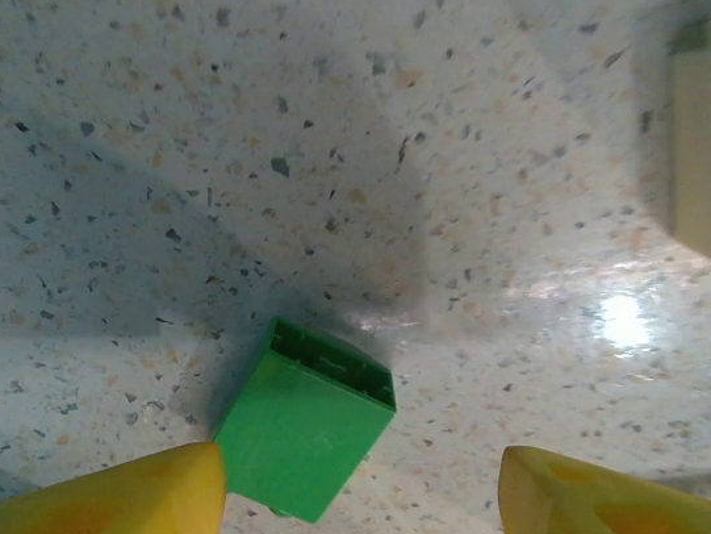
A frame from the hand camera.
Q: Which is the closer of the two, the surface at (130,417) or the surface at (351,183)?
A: The surface at (351,183)
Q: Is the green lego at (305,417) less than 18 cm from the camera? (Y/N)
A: Y
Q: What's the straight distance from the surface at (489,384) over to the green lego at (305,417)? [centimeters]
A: 4.6 cm
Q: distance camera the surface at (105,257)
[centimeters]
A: 11.1 cm
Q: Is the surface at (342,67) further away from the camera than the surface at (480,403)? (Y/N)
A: N
